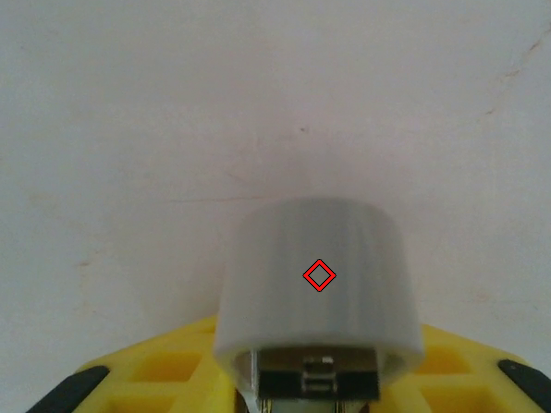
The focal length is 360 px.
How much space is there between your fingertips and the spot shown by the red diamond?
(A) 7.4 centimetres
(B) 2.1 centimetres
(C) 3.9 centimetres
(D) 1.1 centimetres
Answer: C
